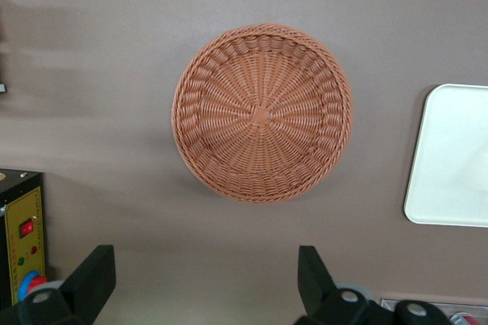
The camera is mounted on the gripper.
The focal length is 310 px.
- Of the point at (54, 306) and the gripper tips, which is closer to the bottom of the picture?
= the point at (54, 306)
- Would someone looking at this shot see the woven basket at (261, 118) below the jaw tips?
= no
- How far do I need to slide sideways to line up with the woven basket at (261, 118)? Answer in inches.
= right 2.6
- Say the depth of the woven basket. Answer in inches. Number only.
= 22.1
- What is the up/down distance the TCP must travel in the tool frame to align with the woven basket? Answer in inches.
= up 1.7
